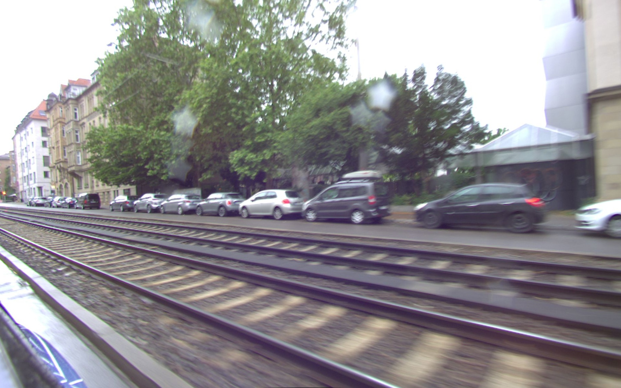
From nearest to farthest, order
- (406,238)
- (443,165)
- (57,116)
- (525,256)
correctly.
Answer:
(525,256) → (406,238) → (443,165) → (57,116)

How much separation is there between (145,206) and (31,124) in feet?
242

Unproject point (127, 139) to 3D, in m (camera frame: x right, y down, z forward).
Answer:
(-16.46, -4.83, 29.85)

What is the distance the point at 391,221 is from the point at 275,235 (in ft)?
20.3

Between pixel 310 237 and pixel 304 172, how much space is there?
14277mm

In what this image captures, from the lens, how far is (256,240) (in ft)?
31.7

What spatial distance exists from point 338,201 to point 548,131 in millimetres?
12610

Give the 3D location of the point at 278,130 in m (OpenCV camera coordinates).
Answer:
(-2.07, -4.56, 24.27)

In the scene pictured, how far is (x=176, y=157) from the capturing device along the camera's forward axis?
2715 cm

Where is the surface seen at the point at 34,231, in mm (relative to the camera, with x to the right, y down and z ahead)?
(-12271, 1705, 14612)

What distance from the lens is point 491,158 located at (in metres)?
16.1

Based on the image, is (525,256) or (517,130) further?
(517,130)

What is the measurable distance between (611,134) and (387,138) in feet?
26.6

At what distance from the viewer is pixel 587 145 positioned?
1327 cm

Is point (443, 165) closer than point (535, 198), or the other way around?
point (535, 198)

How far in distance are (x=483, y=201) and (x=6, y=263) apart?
1253 centimetres

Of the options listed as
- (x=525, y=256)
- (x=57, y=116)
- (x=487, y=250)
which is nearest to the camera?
(x=525, y=256)

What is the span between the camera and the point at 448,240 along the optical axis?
723 cm

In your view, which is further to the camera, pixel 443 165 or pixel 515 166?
pixel 443 165

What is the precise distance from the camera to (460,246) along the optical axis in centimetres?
690

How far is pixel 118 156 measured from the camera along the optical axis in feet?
111

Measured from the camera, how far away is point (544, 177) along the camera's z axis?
14555mm

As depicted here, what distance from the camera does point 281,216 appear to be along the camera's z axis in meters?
15.8
